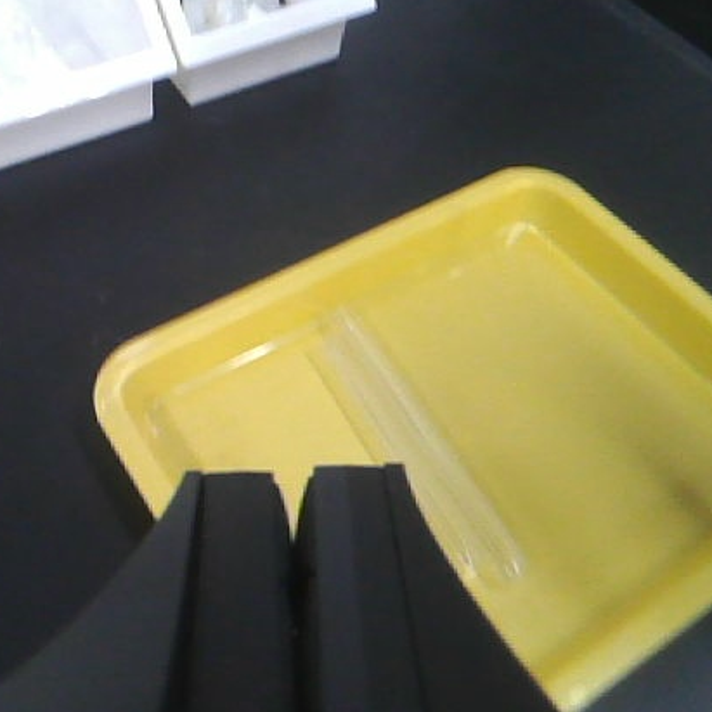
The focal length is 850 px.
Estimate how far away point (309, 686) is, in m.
0.078
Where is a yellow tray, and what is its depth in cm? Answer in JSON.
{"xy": [610, 449], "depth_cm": 46.4}
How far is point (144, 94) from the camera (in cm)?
59.2
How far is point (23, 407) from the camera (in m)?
0.469
